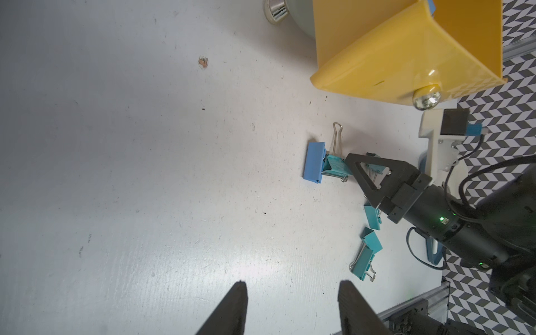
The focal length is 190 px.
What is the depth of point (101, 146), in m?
0.153
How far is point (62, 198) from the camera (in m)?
0.142
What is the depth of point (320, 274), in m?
0.300
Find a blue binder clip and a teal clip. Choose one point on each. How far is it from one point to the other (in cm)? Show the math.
Blue binder clip: pixel (361, 269), depth ≈ 34.5 cm
Teal clip: pixel (335, 169), depth ≈ 28.3 cm
Difference across the image ≈ 17.9 cm
Depth difference = 34.5 - 28.3 = 6.2 cm
Distance = √(difference across the image² + depth difference²) = √(17.9² + 6.2²) = 18.9 cm
